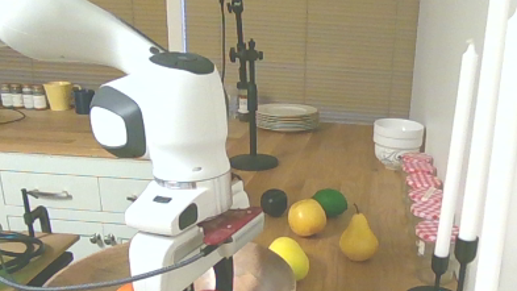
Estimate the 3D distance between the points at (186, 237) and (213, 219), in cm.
4.0
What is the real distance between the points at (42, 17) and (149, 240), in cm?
34.0
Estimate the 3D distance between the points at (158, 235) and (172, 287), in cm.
6.5
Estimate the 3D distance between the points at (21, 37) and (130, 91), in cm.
21.4
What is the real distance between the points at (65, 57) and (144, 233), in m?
0.319
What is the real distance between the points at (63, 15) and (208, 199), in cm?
32.8
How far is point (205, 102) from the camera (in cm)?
54.3
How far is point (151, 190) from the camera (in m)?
0.572
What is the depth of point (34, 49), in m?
0.672
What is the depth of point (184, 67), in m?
0.531
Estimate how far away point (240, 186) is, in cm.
69.3
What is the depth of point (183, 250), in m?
0.578
